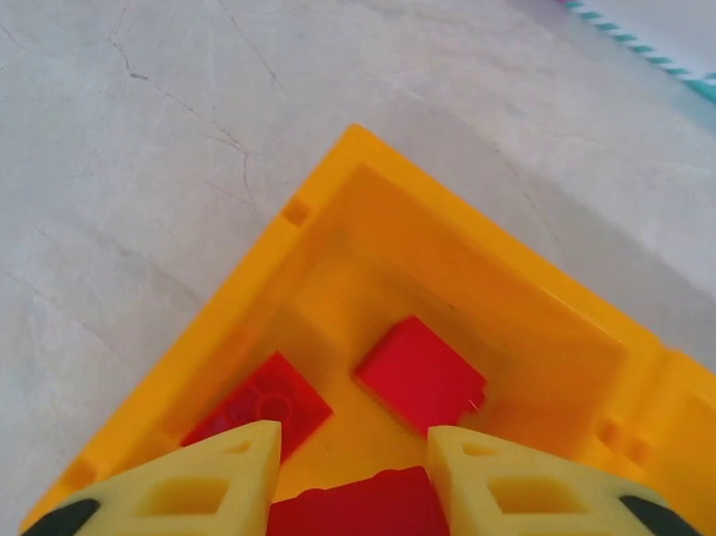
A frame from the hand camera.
Tell me how far it is between the point at 115,209 and the red lego located at 359,517. Answer in centimeters.

18.3 cm

How far does the red lego located at 359,517 lie from the point of view of this shot? Answer in centimeters.

8.1 cm

depth of the point at 531,503
Answer in centimeters.

7.1 cm

Please give distance of the point at 312,241 from the point at 193,1. Answer in centimeters.

16.0 cm

